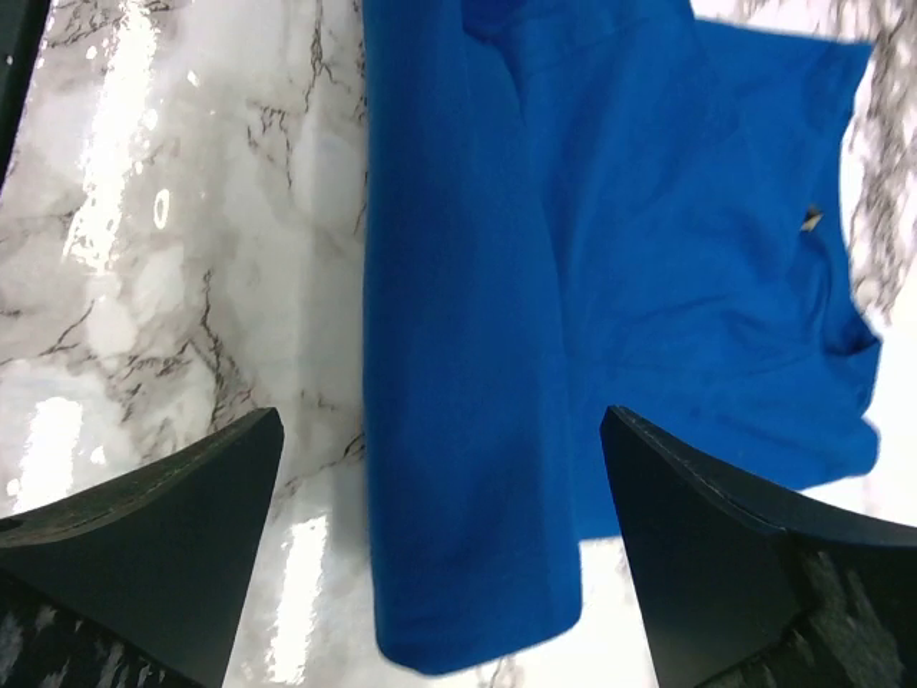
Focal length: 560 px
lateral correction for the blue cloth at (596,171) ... right
